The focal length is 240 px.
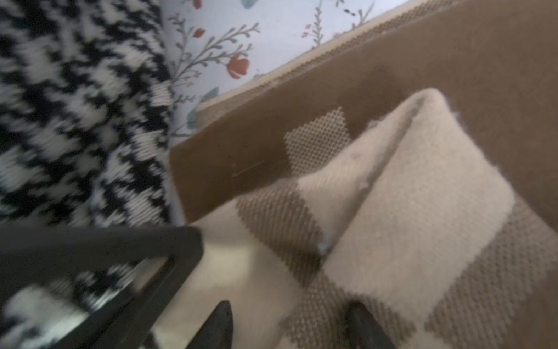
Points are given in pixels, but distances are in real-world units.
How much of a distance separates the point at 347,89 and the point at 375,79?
0.015m

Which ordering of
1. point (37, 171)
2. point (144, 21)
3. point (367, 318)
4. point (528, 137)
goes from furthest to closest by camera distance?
point (144, 21) > point (37, 171) > point (528, 137) > point (367, 318)

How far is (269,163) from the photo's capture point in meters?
0.136

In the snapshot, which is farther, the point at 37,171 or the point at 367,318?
the point at 37,171

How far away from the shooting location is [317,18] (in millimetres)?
146

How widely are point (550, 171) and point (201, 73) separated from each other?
192 millimetres

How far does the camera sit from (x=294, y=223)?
10.5 centimetres

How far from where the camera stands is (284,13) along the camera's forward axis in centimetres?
15.4

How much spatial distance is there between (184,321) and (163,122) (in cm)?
10.3

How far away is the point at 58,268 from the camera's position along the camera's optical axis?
6.6 centimetres

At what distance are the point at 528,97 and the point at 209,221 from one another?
6.14 inches

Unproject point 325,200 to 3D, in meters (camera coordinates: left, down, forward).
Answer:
(-0.021, 0.011, 0.104)

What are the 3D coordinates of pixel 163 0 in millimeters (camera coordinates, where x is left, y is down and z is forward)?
(88, -123, 191)

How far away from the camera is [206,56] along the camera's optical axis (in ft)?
0.550

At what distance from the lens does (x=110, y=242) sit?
7.8 centimetres

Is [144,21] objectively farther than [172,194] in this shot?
Yes

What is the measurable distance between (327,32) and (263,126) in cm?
6.5

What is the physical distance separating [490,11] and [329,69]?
84 millimetres

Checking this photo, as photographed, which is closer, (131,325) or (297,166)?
(131,325)

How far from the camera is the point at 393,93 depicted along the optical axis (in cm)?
12.4

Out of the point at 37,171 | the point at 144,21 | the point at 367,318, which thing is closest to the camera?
the point at 367,318

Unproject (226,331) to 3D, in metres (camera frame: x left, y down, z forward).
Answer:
(0.019, 0.053, 0.085)

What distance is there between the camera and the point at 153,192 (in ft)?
0.434
